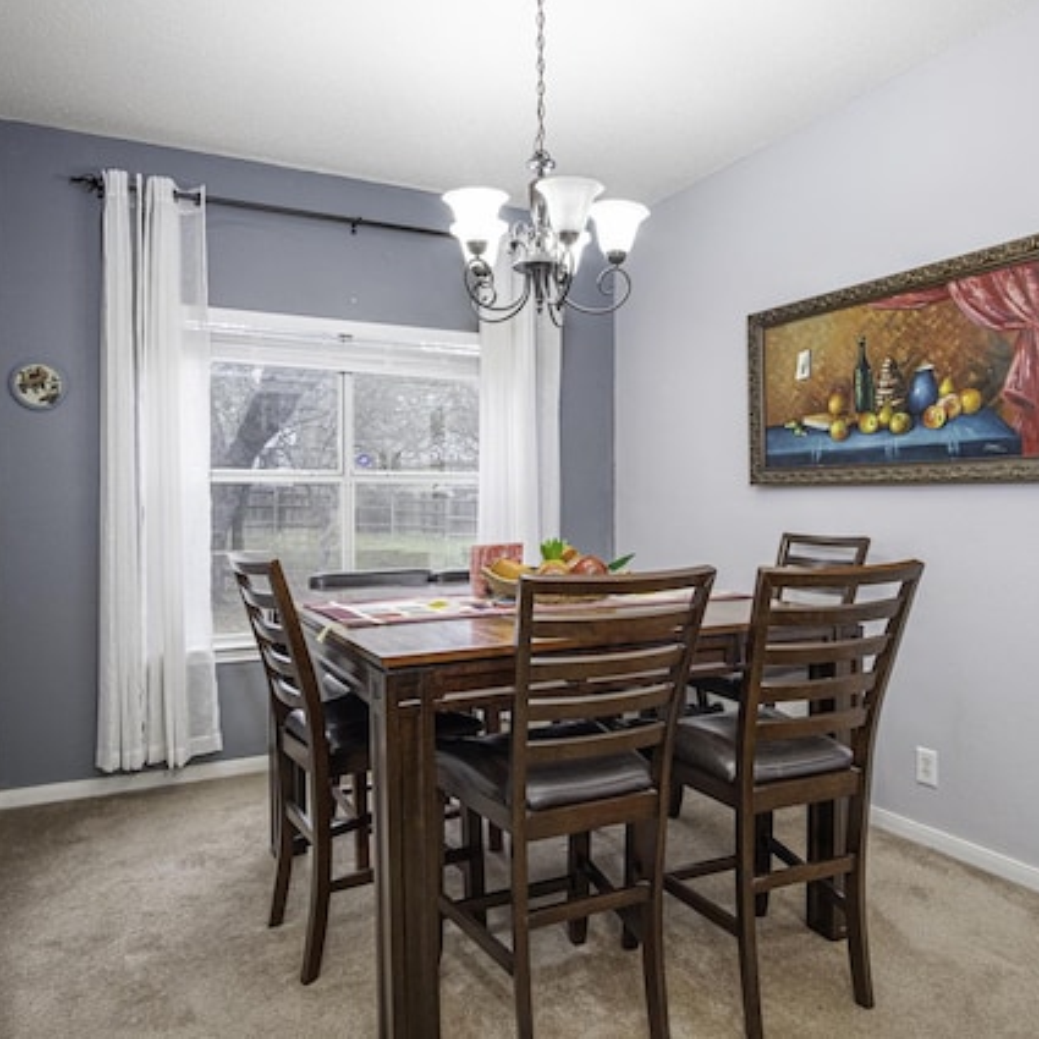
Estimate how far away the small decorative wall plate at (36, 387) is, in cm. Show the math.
Endpoints: (8, 387), (65, 387)
Actual size ≈ 21.5 cm
Size in the image = 65 − 8 = 57 px
Focal length ≈ 870 px
Depth = focal length × actual size ÷ size in the image = 870 × 21.5 ÷ 57 = 328.2 cm
